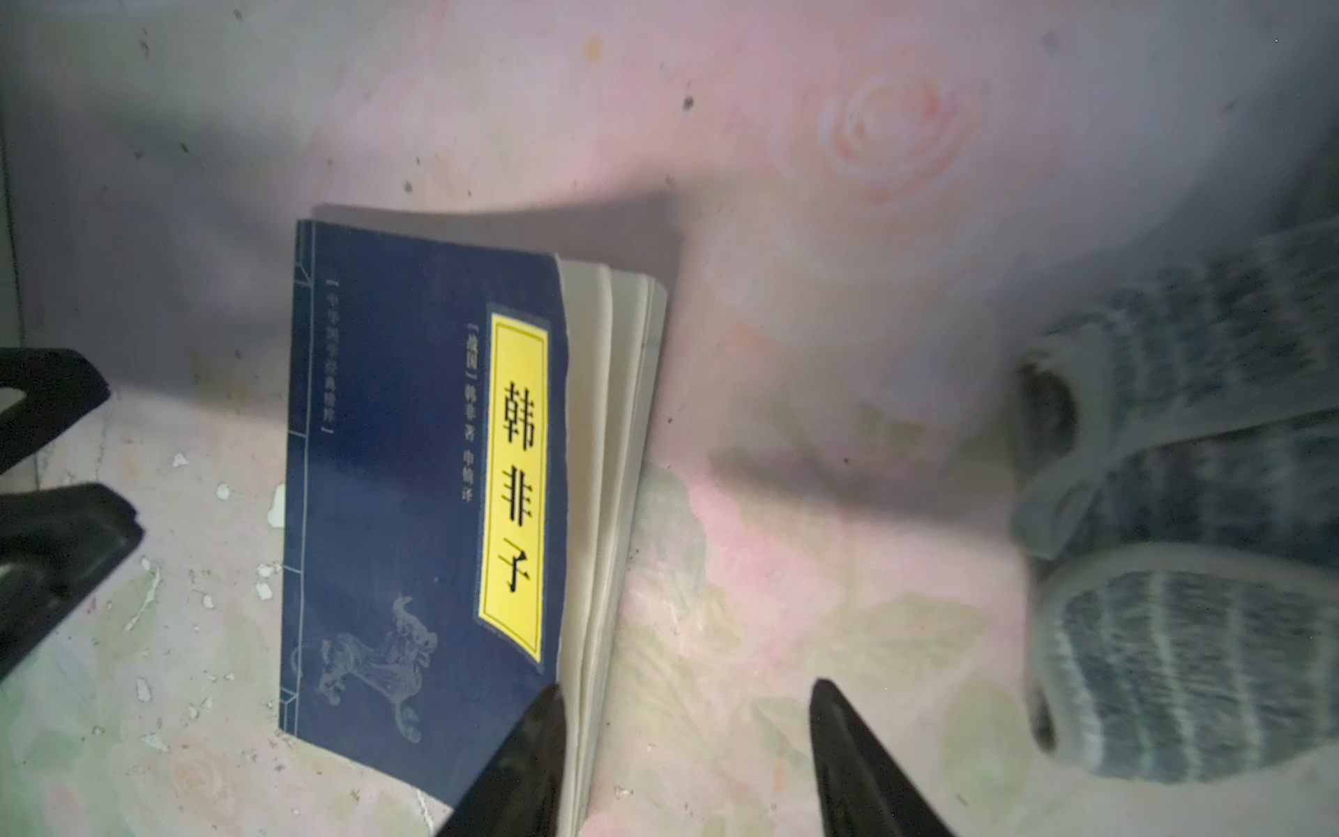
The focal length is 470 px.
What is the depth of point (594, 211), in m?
0.147
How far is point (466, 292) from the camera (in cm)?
14.1
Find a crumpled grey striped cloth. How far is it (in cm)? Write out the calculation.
Location: (1188, 651)
Endpoints: (1175, 265), (1175, 782)
Size in pixels = 782 - 265 = 517 px
Real size ~ 12.1 cm
Distance from the camera = focal length * real size / size in pixels = 470 * 12.1 / 517 = 11.0 cm
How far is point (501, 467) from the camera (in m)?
0.140
